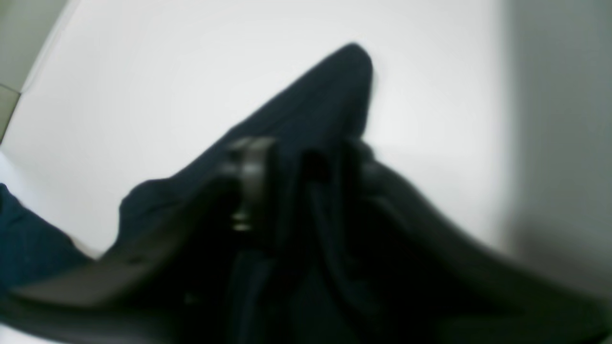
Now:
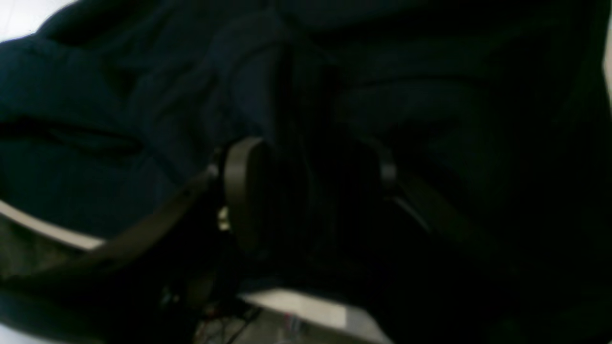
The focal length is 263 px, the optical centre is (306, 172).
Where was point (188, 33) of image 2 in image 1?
out of view
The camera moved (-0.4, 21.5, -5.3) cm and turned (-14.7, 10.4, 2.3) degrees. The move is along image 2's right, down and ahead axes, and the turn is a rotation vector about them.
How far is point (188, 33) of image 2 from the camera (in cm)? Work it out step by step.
In image 1: out of view, so can't triangulate
Estimated depth ≈ 16.4 cm
